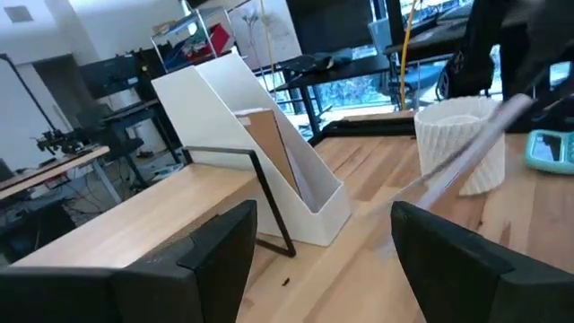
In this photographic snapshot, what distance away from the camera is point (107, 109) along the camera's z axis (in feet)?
10.542

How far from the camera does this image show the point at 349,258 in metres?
0.405

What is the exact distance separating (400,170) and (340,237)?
212 millimetres

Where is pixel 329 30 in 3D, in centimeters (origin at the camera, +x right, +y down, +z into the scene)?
(39.5, -132.6, 287.2)

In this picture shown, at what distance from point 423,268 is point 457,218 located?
1.263 feet

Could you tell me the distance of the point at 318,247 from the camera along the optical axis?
44.5cm

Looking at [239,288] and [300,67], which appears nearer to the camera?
[239,288]

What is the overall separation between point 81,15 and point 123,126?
1652 millimetres

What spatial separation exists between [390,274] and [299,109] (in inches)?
144.28

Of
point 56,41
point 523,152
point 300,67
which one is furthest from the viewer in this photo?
point 56,41

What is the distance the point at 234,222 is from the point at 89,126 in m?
3.716

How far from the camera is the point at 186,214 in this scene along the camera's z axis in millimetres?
340

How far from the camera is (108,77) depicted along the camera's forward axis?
114.42 inches

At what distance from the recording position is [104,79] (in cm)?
288.7

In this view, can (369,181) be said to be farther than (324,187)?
Yes

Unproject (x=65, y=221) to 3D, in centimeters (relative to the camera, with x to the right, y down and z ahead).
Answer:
(-200.8, 50.6, 256.6)

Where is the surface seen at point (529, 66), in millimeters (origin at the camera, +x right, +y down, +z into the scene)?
(169, -69, 203)

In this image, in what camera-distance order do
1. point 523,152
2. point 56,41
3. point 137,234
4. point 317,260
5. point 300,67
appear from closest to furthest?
point 137,234, point 317,260, point 523,152, point 300,67, point 56,41

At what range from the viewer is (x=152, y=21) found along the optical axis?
409.1 cm

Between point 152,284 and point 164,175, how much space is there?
374.4 centimetres

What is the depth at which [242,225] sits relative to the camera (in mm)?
92

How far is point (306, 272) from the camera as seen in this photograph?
407mm

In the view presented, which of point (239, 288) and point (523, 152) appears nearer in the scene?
point (239, 288)
